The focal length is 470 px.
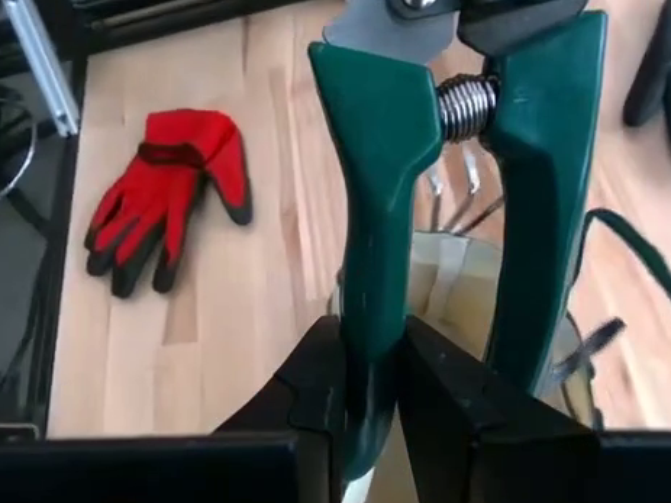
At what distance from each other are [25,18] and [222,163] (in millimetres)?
250

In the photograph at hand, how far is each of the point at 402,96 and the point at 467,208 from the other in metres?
0.30

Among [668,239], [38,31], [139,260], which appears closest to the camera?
[668,239]

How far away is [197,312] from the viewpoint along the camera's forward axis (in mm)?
392

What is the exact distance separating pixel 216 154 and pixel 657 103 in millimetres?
365

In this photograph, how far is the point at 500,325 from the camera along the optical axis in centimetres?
10.1

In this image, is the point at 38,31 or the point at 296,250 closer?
the point at 296,250

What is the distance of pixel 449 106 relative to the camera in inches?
3.32

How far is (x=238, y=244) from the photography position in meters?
0.41

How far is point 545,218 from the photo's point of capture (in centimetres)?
9.1

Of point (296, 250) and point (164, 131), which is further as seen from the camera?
point (164, 131)

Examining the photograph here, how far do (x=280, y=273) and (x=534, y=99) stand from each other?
31.6cm

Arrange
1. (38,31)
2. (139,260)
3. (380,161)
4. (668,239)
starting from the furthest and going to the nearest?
(38,31)
(139,260)
(668,239)
(380,161)

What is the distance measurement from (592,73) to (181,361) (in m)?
0.36

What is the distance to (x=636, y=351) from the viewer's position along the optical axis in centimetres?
31.8

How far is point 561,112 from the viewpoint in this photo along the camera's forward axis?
8.6 centimetres

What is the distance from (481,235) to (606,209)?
0.10 meters

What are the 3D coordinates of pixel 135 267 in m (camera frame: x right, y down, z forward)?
(-0.172, 0.014, 0.403)

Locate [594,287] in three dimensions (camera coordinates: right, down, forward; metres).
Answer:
(0.185, 0.026, 0.338)

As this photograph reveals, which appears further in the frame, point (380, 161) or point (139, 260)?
point (139, 260)

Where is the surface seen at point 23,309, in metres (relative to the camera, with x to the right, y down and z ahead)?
(-0.281, 0.052, 0.420)

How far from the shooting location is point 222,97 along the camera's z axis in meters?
0.47

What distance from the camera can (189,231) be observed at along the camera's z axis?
0.42 m
